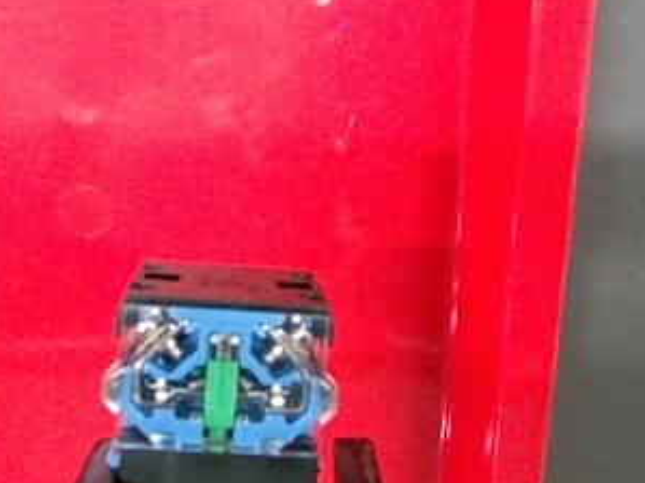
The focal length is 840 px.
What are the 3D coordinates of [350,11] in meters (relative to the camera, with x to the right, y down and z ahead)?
(0.007, -0.062, 0.223)

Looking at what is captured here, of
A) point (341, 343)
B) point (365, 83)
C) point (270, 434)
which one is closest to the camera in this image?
point (270, 434)

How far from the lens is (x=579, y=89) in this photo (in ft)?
0.66

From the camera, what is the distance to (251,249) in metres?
0.24

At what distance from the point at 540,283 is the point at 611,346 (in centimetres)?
4.9

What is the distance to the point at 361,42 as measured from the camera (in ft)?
0.74

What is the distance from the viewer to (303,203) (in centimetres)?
24.0

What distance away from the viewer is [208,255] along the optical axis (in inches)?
9.69

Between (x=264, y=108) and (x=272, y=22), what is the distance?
0.94 inches

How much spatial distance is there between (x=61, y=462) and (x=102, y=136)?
10.9 centimetres

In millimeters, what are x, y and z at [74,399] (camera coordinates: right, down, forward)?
(-79, 50, 263)

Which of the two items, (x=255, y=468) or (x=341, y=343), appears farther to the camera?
(x=341, y=343)

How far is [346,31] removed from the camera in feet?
0.74

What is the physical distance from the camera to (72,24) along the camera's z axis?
0.744ft

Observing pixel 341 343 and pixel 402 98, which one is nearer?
pixel 402 98

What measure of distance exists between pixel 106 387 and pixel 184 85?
4.65 inches

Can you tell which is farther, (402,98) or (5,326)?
(5,326)

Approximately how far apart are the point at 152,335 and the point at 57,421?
0.15 metres

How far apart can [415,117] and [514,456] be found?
97 mm

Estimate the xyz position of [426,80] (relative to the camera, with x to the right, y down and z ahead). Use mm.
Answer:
(28, -44, 228)

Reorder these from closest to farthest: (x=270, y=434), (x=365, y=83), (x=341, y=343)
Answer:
(x=270, y=434)
(x=365, y=83)
(x=341, y=343)

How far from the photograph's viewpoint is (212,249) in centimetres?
24.6

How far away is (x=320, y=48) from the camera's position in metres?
0.23
